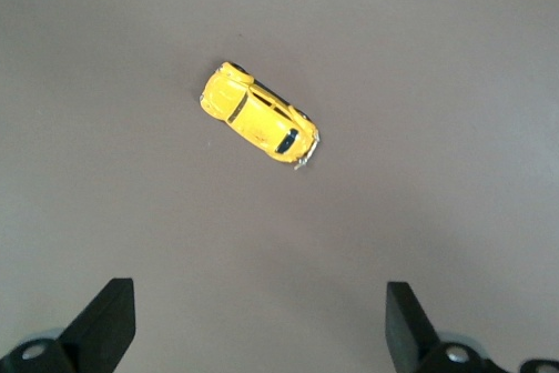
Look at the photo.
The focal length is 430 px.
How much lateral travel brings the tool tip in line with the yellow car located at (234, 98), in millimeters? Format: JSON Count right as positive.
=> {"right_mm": -35}
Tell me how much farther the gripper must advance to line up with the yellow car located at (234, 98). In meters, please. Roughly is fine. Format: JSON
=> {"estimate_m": 0.20}
